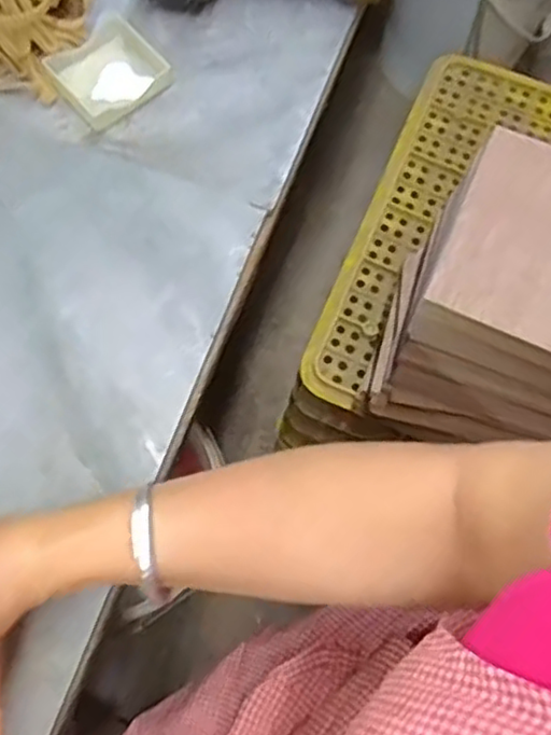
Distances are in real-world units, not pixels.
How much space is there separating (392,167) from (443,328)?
0.479 metres

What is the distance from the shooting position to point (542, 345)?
21.88 inches

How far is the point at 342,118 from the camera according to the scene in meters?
1.299

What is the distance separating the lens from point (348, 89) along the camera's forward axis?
4.300ft

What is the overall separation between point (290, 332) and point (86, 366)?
0.745 m

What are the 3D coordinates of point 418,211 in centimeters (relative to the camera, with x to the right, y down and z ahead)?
(19.2, -21.1, 98.5)

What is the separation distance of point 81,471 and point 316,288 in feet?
2.762

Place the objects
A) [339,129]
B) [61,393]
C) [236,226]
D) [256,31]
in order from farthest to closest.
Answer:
[339,129] → [256,31] → [236,226] → [61,393]

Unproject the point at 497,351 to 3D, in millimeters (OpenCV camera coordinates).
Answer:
(179, -13, 593)

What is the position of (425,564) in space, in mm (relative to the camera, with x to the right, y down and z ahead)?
(68, 90, 331)

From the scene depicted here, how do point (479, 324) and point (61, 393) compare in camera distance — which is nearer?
point (61, 393)

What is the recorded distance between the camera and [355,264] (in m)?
0.941

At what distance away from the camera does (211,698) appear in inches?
20.51

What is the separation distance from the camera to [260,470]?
34.1 cm

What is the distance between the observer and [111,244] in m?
0.496

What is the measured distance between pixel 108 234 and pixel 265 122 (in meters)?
0.152

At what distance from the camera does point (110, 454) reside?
452mm

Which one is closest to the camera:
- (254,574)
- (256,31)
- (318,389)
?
(254,574)

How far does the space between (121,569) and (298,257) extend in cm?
94.7

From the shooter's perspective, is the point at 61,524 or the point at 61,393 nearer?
the point at 61,524

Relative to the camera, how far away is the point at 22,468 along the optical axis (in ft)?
1.473

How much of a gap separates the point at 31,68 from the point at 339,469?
0.402 meters

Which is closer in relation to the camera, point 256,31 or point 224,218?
point 224,218
